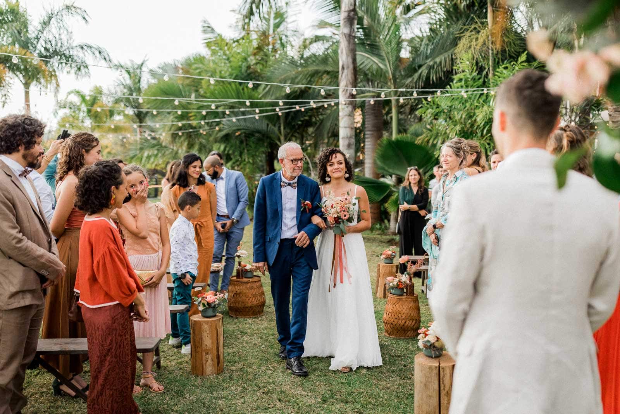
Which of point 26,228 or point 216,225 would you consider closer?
point 26,228

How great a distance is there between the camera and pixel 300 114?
1806 centimetres

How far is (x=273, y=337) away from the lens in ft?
19.5

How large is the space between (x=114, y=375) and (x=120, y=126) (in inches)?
1441

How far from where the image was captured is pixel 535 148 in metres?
1.73

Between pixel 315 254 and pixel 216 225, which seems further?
pixel 216 225

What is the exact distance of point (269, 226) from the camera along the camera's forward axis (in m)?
5.00

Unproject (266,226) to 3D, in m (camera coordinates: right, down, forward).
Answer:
(-0.43, 0.19, 5.02)

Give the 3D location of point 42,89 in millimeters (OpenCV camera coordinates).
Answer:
(-10578, -4657, 20203)

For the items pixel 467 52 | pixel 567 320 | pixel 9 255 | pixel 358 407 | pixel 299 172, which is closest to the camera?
pixel 567 320

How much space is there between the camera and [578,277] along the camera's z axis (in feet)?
5.63

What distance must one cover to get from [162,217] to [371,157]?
10.6m

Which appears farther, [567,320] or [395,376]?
[395,376]

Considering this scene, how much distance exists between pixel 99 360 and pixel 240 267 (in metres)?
3.69

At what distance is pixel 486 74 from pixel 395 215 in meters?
4.33

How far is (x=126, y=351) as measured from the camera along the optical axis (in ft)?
11.5

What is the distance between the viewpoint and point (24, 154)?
3576 millimetres

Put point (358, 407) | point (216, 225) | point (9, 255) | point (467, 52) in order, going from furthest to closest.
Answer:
point (467, 52) > point (216, 225) > point (358, 407) > point (9, 255)

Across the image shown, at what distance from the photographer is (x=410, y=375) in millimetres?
4746

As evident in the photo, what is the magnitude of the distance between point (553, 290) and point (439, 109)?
11191 millimetres

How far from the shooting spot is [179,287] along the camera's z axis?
17.6ft

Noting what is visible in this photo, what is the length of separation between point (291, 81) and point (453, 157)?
37.3 ft

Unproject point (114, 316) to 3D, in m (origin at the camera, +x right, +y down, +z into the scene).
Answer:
(-1.32, 0.74, 3.46)
